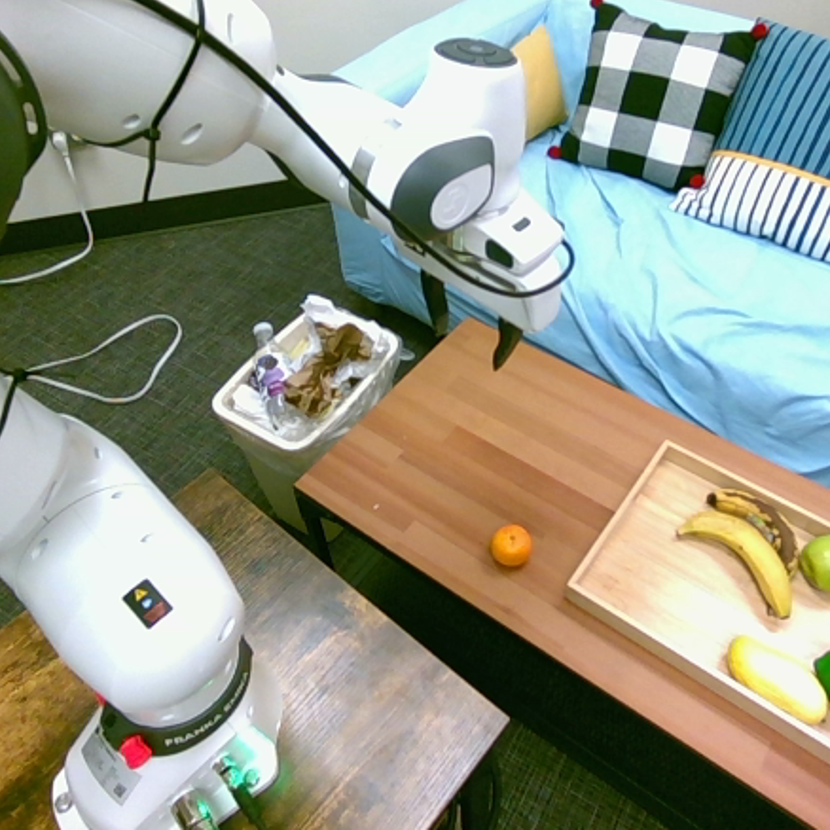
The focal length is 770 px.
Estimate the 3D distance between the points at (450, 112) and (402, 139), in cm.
4.3
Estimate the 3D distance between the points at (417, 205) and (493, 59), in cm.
13.9
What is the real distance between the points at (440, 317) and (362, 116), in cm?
30.5
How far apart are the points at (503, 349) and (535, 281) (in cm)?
13.6
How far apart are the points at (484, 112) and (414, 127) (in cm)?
5.9
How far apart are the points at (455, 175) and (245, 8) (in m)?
0.233
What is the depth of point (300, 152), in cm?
62.4
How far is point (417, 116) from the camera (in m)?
0.606
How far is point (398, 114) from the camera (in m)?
0.625
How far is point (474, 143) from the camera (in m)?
0.610
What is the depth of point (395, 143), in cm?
59.8
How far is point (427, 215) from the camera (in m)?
0.597
